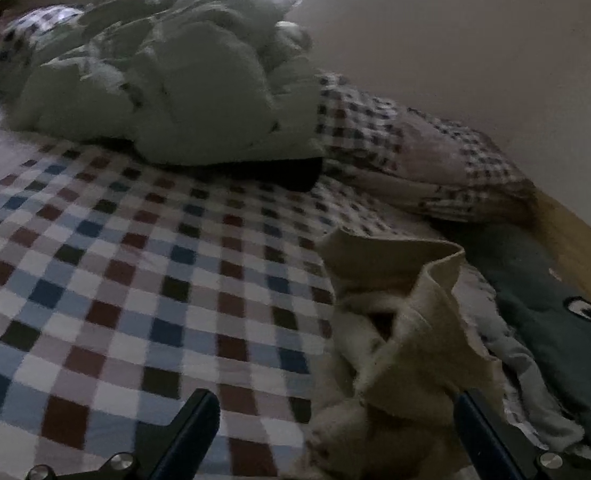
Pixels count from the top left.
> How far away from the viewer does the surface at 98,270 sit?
9 inches
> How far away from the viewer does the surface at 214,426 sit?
4 inches
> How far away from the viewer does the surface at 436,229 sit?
40 inches
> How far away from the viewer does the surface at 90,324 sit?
7 inches
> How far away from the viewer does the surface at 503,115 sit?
50 inches
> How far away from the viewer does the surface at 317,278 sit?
14 inches
